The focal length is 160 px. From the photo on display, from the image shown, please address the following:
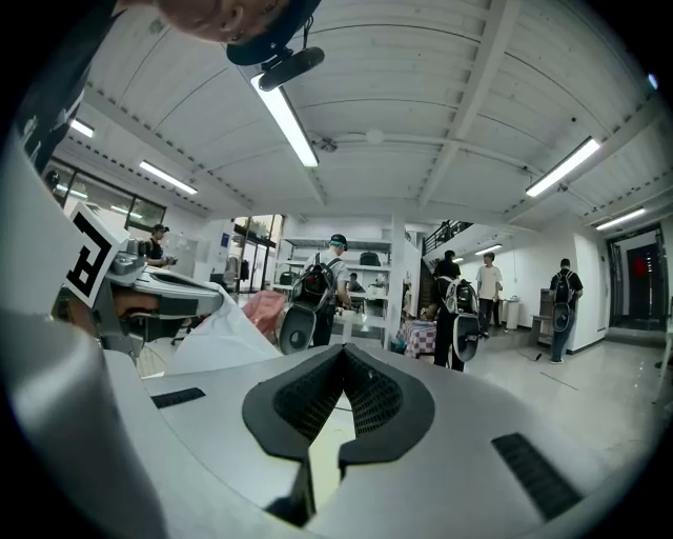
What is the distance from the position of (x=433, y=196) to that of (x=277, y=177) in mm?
2821

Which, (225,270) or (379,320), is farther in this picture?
(225,270)

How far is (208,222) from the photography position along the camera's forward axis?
12.253 ft

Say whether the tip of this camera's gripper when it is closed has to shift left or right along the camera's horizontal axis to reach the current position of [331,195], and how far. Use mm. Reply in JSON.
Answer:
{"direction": "left", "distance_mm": 244}

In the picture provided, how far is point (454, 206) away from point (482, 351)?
285.8cm

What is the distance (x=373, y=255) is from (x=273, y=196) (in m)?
2.503

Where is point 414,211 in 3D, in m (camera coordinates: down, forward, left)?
(-1.105, 2.770, -1.332)

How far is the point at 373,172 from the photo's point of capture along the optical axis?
86.45 inches

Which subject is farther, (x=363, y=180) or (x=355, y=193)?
(x=355, y=193)

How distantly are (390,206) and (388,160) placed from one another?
104.0cm

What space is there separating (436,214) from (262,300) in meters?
3.527

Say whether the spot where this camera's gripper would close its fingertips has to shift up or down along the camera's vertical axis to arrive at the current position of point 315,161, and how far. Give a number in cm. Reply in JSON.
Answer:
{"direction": "up", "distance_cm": 129.8}

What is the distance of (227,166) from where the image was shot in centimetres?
205.2

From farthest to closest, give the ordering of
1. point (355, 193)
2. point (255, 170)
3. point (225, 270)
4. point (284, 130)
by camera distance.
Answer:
1. point (225, 270)
2. point (355, 193)
3. point (255, 170)
4. point (284, 130)

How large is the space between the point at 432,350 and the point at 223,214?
531.2 centimetres

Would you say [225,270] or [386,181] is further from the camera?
[225,270]

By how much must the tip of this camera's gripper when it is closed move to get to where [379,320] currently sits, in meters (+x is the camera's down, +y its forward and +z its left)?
(0.772, 2.362, -0.566)

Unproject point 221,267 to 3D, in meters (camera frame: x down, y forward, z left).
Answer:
(-0.048, 4.320, 3.912)

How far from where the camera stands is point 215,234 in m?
3.978

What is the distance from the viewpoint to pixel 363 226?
18.294 ft

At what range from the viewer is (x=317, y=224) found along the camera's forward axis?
5.576 metres

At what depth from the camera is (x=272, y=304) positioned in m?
2.407

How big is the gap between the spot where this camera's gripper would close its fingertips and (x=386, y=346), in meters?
2.363

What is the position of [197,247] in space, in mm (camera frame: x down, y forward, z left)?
(-583, 3384, 3990)

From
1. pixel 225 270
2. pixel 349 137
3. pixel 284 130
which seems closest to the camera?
pixel 284 130

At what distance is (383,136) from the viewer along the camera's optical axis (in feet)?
4.100

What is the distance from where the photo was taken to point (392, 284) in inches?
95.81
